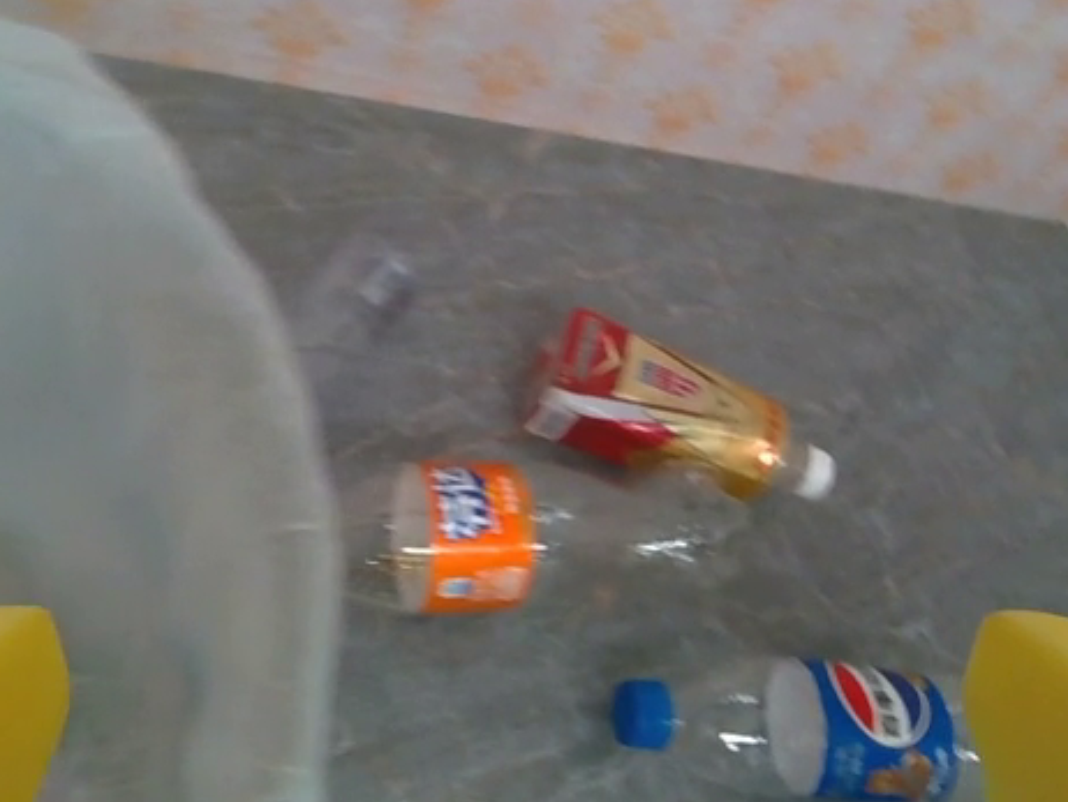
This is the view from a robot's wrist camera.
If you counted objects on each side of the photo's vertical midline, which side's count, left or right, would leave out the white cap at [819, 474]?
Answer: left
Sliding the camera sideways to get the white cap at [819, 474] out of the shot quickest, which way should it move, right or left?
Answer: left
